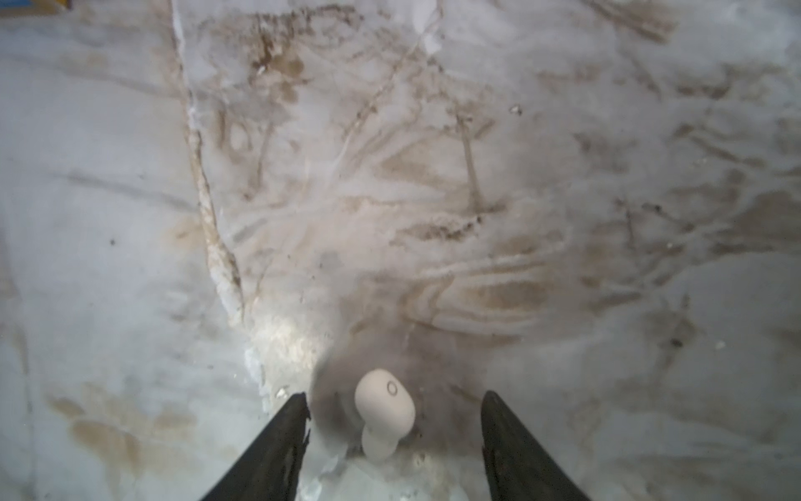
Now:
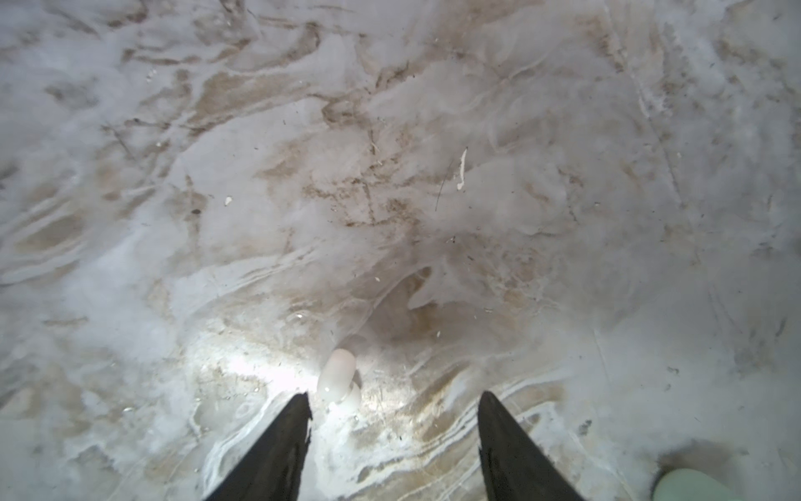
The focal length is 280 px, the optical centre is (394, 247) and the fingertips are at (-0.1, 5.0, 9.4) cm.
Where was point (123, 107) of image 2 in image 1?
[650, 187]
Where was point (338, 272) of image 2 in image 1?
out of view
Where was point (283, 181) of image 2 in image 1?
[798, 354]
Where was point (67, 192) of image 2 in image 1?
[544, 256]
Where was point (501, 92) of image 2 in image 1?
out of view
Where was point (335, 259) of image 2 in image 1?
out of view
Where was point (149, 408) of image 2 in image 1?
out of view
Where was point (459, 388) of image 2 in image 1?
out of view
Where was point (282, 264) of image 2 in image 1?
[750, 452]
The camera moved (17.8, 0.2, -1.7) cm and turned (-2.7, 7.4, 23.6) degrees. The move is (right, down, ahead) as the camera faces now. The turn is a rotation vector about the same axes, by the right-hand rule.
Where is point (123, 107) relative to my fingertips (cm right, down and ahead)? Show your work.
Same point in image 1: (650, 187)
Lens distortion: small
Without the rotation = (650, 187) rotated by (2.7, -7.4, -23.6) degrees = (552, 96)
Disparity in x = 552 - 123 = 429 px
Pixels from centre = 552 - 394 = 158 px
Depth = (focal length · move right - pixels from centre · move ahead) / disparity = (280 · 17.8 - 158 · (-1.7)) / 429 = (4984 - (-268.6)) / 429 = 5252.6 / 429 = 12.2 cm
Right of the camera ≈ -11.8 cm
Down from the camera ≈ -5.7 cm
Offset = (right, down, depth) - fingertips = (-11.8, -5.7, 12.2) - (-0.1, 5.0, 9.4) = (-11.7, -10.7, 2.8) cm
Would the fingertips close on that exact spot? no
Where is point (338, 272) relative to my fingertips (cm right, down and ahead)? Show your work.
Same point in image 1: out of view, so can't triangulate
Depth ≈ 13.4 cm
Right of the camera = (x - centre x) · depth / focal length = (338 - 394) · 13.4 / 280 = -2.7 cm
Down from the camera = (y - centre y) · depth / focal length = (272 - 247) · 13.4 / 280 = 1.2 cm
Offset = (right, down, depth) - fingertips = (-2.7, 1.2, 13.4) - (-0.1, 5.0, 9.4) = (-2.6, -3.8, 4.0) cm
Would the fingertips close on that exact spot? no
